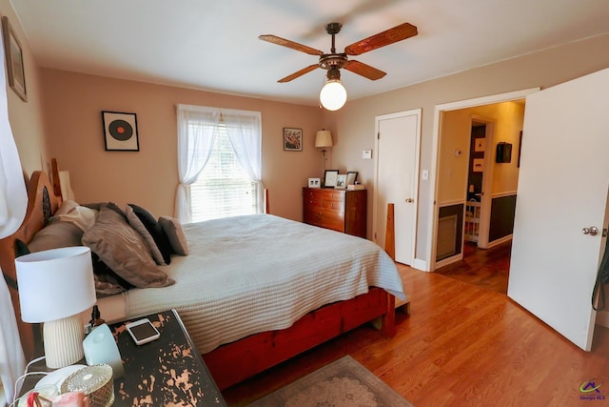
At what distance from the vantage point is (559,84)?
8.02ft

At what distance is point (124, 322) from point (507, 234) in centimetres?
571

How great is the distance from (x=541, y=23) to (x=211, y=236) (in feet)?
10.1

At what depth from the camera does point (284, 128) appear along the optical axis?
459cm

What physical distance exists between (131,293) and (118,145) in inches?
102

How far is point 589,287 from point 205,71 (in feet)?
12.8

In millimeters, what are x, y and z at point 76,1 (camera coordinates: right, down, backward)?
(-1431, -1267, -1792)

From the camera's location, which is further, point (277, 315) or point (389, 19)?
point (389, 19)

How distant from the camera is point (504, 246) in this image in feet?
15.4

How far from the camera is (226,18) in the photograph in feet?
6.57

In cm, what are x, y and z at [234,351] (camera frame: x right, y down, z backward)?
(-39, 81, -158)

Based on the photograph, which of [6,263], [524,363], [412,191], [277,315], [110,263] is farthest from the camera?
[412,191]

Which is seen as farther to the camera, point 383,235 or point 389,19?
point 383,235

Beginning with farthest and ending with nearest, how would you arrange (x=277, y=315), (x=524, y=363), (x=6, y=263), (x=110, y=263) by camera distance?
1. (x=524, y=363)
2. (x=277, y=315)
3. (x=110, y=263)
4. (x=6, y=263)

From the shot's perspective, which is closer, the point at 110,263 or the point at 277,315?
the point at 110,263

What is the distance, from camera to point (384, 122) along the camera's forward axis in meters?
4.04

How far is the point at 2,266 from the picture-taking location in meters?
1.00

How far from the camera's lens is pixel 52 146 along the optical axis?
9.92 feet

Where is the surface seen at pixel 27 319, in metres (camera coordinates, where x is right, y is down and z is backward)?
(-0.86, 0.36, -0.89)

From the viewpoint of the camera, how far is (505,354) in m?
2.07

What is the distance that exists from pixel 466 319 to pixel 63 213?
124 inches

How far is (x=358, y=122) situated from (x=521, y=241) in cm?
268

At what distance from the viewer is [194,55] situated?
2.65m
